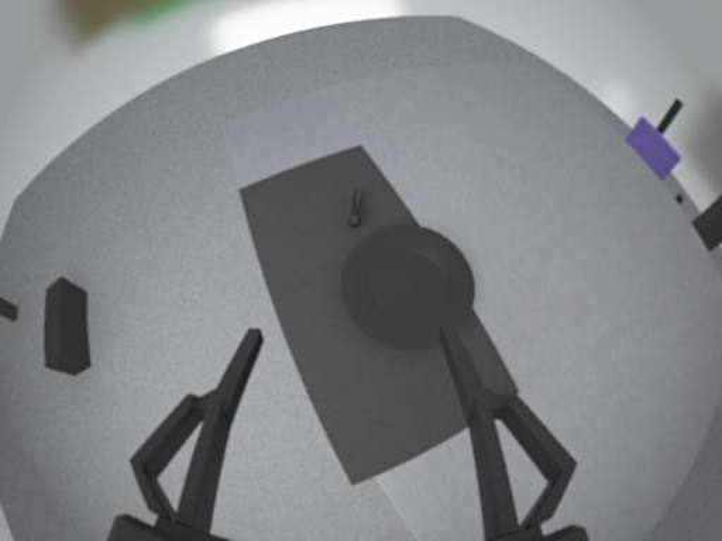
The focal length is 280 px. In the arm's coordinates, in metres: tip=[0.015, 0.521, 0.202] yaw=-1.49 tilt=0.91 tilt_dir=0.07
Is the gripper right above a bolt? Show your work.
Bolt: at (356, 210)
Where the gripper would land if lowered straight down: (357, 369)
Error right in the picture ~ 0.002 m
Error up in the picture ~ 0.236 m
Picture right, in the arm's axes = (cos(yaw), sin(yaw)) = (cos(-1.49), sin(-1.49)) = (0.081, -0.997)
Picture up, in the arm's axes = (-sin(yaw), cos(yaw)) = (0.997, 0.081)
Move = error right * picture right + error up * picture up = 0.002 * (0.081, -0.997) + 0.236 * (0.997, 0.081) = (0.235, 0.017) m
Goal = tip + move = (0.015, 0.521) + (0.235, 0.017) = (0.250, 0.538) m
Distance to move = sqrt(0.235**2 + 0.017**2) = 0.236 m
Lined up (within 0.02 m)? 0.236 >= 0.02, so no
